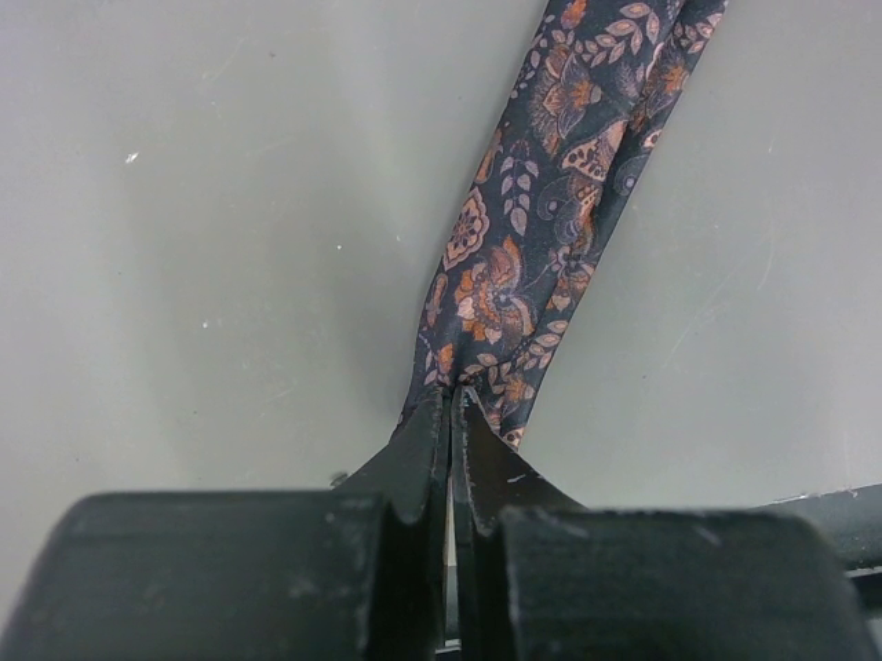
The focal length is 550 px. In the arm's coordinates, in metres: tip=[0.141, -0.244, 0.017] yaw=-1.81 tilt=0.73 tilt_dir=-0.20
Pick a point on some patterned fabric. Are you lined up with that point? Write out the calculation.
Patterned fabric: at (608, 65)
Where the gripper would land if lowered straight down: (446, 395)
Error right in the image: about 0.041 m
Error up in the image: about 0.085 m
Image right, in the arm's axes = (cos(yaw), sin(yaw)) = (cos(-1.81), sin(-1.81)) = (-0.237, -0.972)
Image up, in the arm's axes = (-sin(yaw), cos(yaw)) = (0.972, -0.237)
Move = error right * image right + error up * image up = 0.041 * (-0.237, -0.972) + 0.085 * (0.972, -0.237) = (0.073, -0.060) m
New position = tip + move = (0.141, -0.244) + (0.073, -0.060) = (0.214, -0.304) m
Length of the move = sqrt(0.073^2 + (-0.060)^2) = 0.094 m
Lined up (within 0.02 m)? 0.094 >= 0.02, so no
